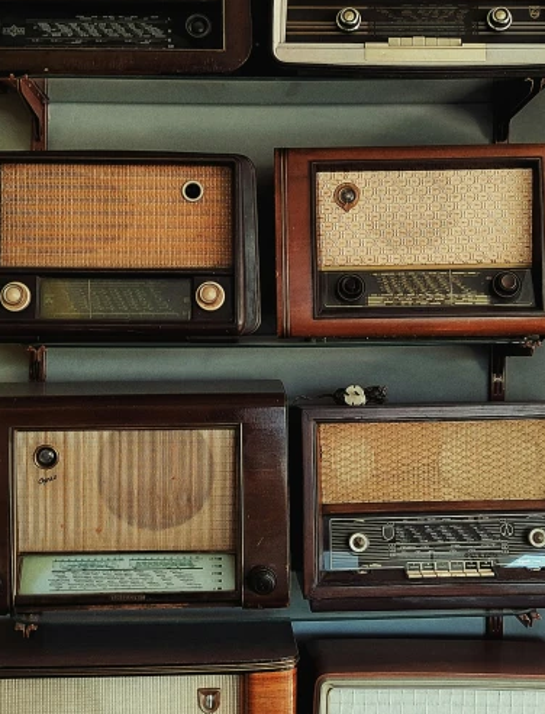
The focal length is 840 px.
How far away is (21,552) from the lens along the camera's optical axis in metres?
1.35

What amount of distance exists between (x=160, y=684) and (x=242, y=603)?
197mm

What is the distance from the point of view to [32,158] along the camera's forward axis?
136cm

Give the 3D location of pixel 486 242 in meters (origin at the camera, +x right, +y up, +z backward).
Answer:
(0.36, 0.19, -1.40)

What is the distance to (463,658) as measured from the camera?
4.95 feet

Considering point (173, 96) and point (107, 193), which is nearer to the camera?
point (107, 193)

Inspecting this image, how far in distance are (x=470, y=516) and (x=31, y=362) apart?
0.87 meters

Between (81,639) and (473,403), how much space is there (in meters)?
0.81

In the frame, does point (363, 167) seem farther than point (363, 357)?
No

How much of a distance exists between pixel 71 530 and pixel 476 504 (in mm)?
678

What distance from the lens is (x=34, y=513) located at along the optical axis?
1.36 m

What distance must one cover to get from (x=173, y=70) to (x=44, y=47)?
21cm

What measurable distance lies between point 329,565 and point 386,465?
193mm

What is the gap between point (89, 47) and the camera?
1.33m

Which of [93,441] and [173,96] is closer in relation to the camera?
[93,441]

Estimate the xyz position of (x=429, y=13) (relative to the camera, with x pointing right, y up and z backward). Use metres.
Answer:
(0.26, 0.56, -1.37)

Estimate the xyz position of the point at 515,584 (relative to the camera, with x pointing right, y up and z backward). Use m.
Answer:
(0.41, -0.38, -1.41)

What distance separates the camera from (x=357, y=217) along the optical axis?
1394 millimetres

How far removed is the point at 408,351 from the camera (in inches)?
66.5

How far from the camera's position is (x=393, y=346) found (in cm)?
168

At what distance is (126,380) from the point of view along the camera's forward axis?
164cm
